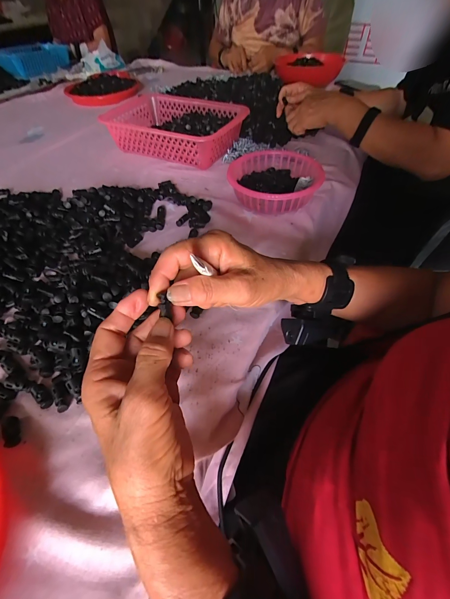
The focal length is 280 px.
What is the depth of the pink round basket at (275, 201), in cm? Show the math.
Edges: (227, 177), (325, 177)
Actual size ≈ 18.8 cm
Size in the image = 325 - 227 = 98 px
Depth = focal length × actual size / size in the image = 280 × 18.8 / 98 = 53.7 cm
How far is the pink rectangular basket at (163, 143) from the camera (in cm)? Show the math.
Edges: (99, 117), (238, 137)
Actual size ≈ 33.4 cm
Size in the image = √((238 - 99)² + (137 - 117)²) = 140 px
Depth = focal length × actual size / size in the image = 280 × 33.4 / 140 = 66.8 cm
